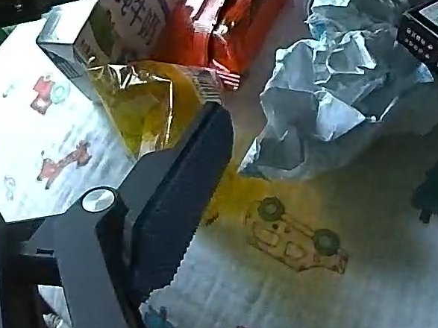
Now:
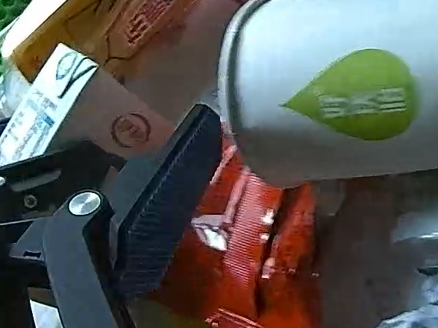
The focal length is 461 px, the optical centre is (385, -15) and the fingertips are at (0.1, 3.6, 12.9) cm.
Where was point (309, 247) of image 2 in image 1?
[246, 13]
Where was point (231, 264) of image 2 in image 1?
[198, 29]
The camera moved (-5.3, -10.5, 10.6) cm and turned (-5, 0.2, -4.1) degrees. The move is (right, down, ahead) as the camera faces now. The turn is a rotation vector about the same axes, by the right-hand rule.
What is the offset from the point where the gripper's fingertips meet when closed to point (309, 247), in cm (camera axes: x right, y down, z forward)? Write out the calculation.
Match in image 1: (246, 13)
Lens distortion: too large to triangulate
Depth by eye ≈ 14.2 cm
Right of the camera ≈ -2.7 cm
Down from the camera ≈ 9.3 cm
Offset = (right, down, depth) - fingertips = (-2.7, 9.3, 14.2) - (0.1, 3.6, 12.9) = (-2.8, 5.7, 1.3) cm
Would the fingertips close on that exact spot? no
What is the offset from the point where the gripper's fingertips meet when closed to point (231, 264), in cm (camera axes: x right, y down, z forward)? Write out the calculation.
Match in image 1: (198, 29)
Lens distortion: too large to triangulate
Depth by eye ≈ 13.8 cm
Right of the camera ≈ -5.6 cm
Down from the camera ≈ 10.1 cm
Offset = (right, down, depth) - fingertips = (-5.6, 10.1, 13.8) - (0.1, 3.6, 12.9) = (-5.7, 6.5, 0.9) cm
Would the fingertips close on that exact spot? no
